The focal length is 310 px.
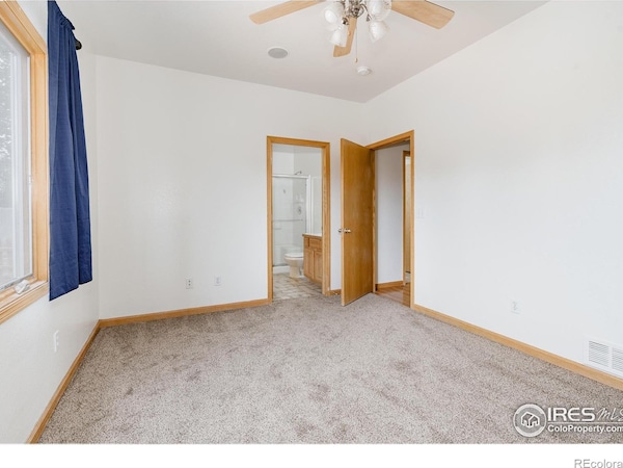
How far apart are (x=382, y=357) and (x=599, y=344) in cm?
141

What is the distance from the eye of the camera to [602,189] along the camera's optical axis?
2.02 metres

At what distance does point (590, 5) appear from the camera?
6.74ft

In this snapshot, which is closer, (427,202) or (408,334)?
(408,334)

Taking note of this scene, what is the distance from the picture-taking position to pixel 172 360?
234 cm

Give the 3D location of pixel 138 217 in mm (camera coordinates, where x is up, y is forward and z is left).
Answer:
(166, 3167, 1795)

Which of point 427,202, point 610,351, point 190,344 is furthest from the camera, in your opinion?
point 427,202

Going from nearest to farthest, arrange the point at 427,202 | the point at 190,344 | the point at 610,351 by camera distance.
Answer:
the point at 610,351 < the point at 190,344 < the point at 427,202

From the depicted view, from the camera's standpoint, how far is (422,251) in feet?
11.4

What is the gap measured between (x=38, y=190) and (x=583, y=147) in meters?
3.43

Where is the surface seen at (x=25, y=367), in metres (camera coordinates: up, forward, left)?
(-0.62, 1.41, 1.33)

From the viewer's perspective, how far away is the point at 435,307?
330cm

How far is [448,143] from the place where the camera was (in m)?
3.13

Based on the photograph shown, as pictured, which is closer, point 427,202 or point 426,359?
point 426,359

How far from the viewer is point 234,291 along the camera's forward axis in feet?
11.9

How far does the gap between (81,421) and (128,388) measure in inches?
13.4

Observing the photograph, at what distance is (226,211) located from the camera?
3564mm

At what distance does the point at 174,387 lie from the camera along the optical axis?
195 centimetres

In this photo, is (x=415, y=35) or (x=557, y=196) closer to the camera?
(x=557, y=196)

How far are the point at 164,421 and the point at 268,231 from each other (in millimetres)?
2408

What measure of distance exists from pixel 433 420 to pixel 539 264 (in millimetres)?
1537

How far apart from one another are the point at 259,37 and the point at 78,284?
2.41 meters

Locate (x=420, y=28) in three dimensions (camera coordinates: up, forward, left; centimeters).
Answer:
(170, 255, -90)
